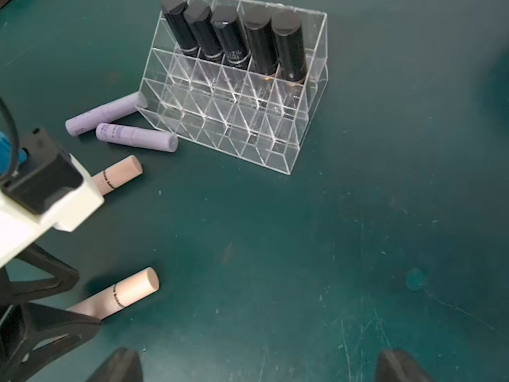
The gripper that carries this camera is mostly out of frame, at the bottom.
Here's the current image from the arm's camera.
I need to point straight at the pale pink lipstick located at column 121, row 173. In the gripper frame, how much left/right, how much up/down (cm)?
Left 12.1cm / down 5.1cm
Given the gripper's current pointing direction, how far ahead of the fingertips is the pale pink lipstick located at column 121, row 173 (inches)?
8.6in
